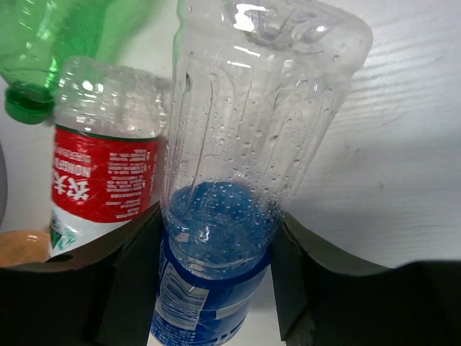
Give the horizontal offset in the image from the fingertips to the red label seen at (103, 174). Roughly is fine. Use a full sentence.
The left-right offset of the red label seen at (103, 174) with respect to the end effector is 7 centimeters to the left.
